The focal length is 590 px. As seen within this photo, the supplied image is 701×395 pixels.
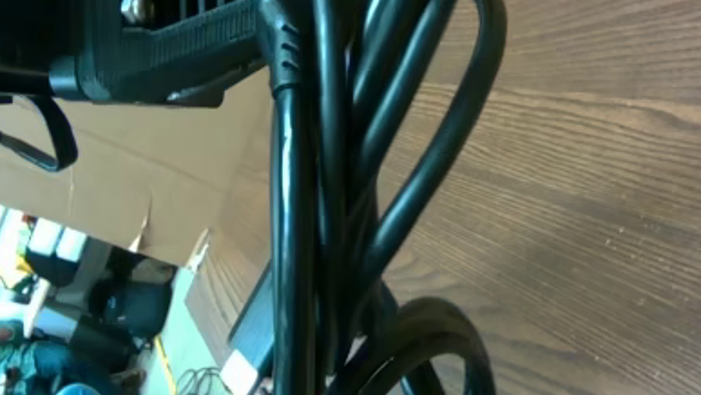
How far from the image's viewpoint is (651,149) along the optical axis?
0.375 metres

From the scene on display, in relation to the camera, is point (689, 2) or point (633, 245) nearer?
point (633, 245)

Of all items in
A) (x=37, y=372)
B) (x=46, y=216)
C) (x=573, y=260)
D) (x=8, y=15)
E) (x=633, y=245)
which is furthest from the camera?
(x=37, y=372)

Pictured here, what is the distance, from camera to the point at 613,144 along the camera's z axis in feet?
1.309

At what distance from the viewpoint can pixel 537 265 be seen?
1.355 ft

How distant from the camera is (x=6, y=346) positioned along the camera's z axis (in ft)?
10.515

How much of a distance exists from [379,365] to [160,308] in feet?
13.365

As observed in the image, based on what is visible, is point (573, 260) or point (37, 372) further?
point (37, 372)

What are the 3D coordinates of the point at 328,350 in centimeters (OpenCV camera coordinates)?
(-0.3, 2.3, 8.7)

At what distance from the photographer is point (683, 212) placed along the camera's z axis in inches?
13.54

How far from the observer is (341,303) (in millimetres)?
87

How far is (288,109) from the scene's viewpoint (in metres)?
0.083

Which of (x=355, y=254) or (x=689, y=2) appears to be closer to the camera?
(x=355, y=254)

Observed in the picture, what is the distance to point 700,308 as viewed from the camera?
317mm

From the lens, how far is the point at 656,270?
1.127 feet

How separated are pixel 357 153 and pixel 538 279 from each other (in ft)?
1.149

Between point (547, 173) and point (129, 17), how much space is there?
36.0cm

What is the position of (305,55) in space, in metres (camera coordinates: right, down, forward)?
(-0.007, -0.020, 0.085)

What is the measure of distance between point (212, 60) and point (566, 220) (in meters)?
0.327

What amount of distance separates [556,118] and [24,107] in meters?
0.712

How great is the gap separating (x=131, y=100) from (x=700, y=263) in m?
0.311

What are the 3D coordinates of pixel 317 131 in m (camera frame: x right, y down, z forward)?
(-0.005, -0.009, 0.085)

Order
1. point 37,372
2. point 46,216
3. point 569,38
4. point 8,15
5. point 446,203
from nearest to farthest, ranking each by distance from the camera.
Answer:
point 8,15
point 569,38
point 446,203
point 46,216
point 37,372
